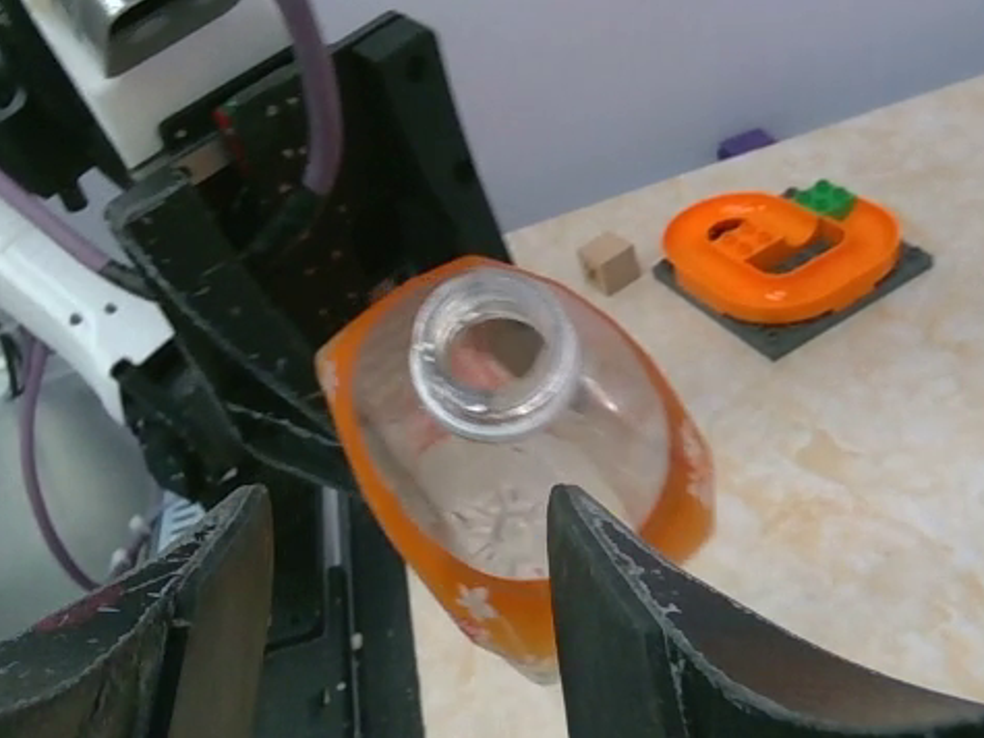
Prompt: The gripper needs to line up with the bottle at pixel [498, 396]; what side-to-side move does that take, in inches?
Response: Maybe 0.6 inches to the right.

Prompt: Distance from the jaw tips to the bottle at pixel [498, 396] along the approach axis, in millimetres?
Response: 23 millimetres from the fingertips.

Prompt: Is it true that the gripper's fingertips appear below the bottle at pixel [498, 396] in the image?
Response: Yes.

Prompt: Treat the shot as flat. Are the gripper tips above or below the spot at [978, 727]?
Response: In the shot, the gripper tips are above the spot at [978, 727].

